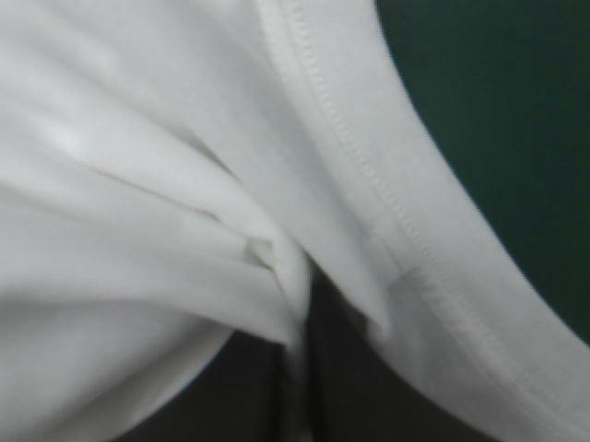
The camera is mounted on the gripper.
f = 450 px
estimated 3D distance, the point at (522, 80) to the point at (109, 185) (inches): 4.0
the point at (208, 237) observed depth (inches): 4.1
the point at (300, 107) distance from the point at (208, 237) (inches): 1.5
